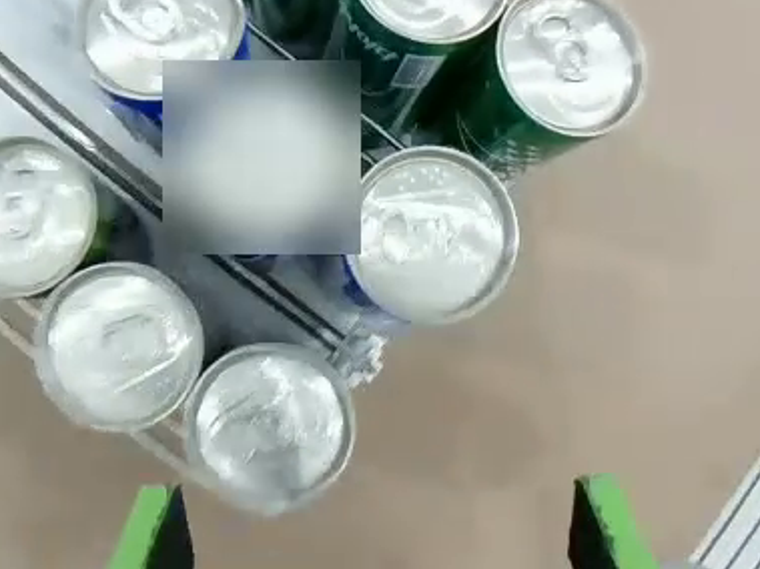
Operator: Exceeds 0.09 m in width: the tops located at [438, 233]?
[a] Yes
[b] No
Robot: [b]
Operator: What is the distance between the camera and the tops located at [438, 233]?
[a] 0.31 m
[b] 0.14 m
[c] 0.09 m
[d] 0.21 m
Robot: [d]
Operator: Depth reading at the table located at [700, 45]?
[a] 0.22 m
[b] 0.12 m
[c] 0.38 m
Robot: [c]
